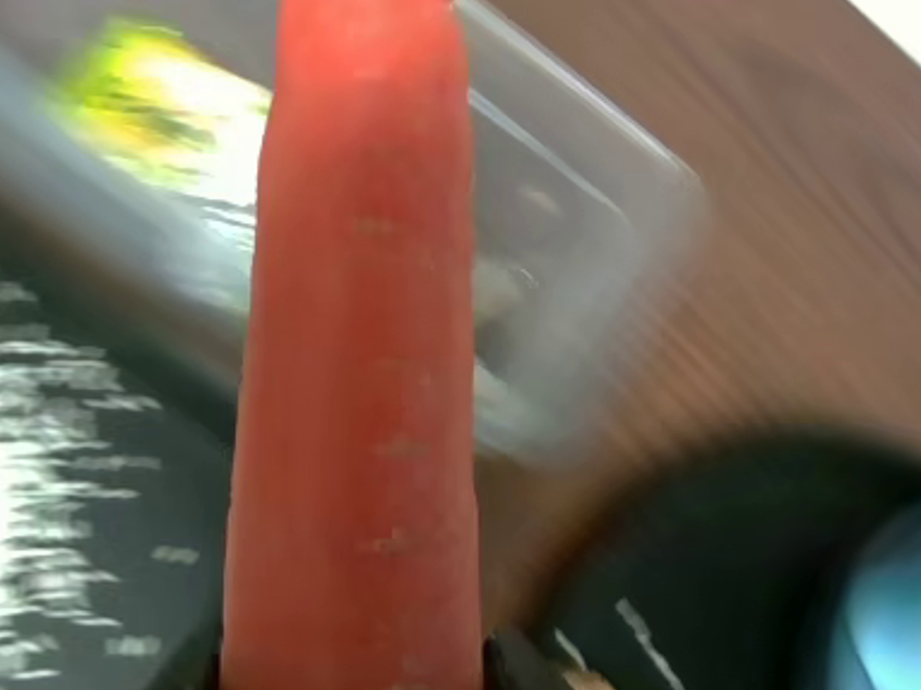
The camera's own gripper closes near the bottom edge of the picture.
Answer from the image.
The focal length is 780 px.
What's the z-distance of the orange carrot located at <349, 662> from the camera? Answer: Approximately 3.0 in.
